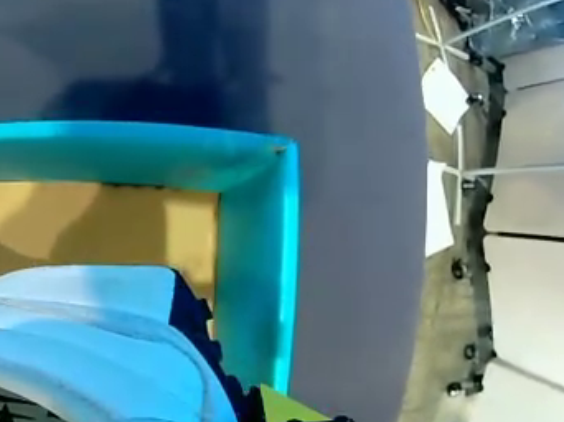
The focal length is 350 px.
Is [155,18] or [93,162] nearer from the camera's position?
[93,162]

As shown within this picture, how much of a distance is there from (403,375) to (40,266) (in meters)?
0.400

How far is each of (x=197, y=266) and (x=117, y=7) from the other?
25.2 cm

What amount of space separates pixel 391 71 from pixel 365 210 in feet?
0.552

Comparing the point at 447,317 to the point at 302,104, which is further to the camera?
the point at 447,317

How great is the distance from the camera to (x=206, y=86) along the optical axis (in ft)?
0.946

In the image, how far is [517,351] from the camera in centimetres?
128.8

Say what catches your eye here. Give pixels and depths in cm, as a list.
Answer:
- box [35,155]: 15.0 cm

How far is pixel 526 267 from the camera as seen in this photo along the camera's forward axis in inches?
46.84

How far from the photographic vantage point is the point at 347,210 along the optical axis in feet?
1.105

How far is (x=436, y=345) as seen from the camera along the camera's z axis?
1428 mm

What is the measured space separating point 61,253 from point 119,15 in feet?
0.719

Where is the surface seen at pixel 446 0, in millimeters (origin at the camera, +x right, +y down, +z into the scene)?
(918, -1147, 1484)

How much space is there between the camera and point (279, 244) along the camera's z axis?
0.160m

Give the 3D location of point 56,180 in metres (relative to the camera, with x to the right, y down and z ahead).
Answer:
(-0.175, -0.029, 0.233)

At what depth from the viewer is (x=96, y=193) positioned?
24.7 cm

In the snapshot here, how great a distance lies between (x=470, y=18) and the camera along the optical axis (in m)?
1.497

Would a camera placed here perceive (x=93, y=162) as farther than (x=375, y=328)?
No
